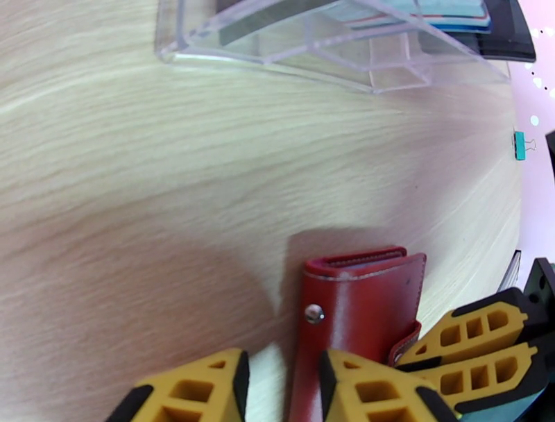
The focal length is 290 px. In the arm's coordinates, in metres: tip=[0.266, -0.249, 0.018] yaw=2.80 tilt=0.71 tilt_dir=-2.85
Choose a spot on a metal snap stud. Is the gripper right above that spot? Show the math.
Metal snap stud: at (313, 314)
Where the gripper would land: (267, 346)
Error right in the image ≈ 0.012 m
Error up in the image ≈ 0.014 m
Image right, in the arm's axes = (cos(yaw), sin(yaw)) = (cos(2.80), sin(2.80)) = (-0.942, 0.335)
Image up, in the arm's axes = (-sin(yaw), cos(yaw)) = (-0.335, -0.942)
Move = error right × image right + error up × image up = 0.012 × (-0.942, 0.335) + 0.014 × (-0.335, -0.942) = (-0.016, -0.009) m
New position = tip + move = (0.266, -0.249) + (-0.016, -0.009) = (0.250, -0.258) m
Distance to move = √((-0.016)² + (-0.009)²) = 0.018 m
Lined up (within 0.02 m)? 0.018 < 0.02, so yes
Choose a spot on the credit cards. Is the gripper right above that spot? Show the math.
Credit cards: at (444, 10)
Where the gripper would land: (267, 346)
Error right in the image ≈ 0.023 m
Error up in the image ≈ 0.111 m
Image right, in the arm's axes = (cos(yaw), sin(yaw)) = (cos(2.80), sin(2.80)) = (-0.942, 0.335)
Image up, in the arm's axes = (-sin(yaw), cos(yaw)) = (-0.335, -0.942)
Move = error right × image right + error up × image up = 0.023 × (-0.942, 0.335) + 0.111 × (-0.335, -0.942) = (-0.059, -0.097) m
New position = tip + move = (0.266, -0.249) + (-0.059, -0.097) = (0.207, -0.346) m
Distance to move = √((-0.059)² + (-0.097)²) = 0.114 m
Lined up (within 0.02 m)? 0.114 ≥ 0.02, so no
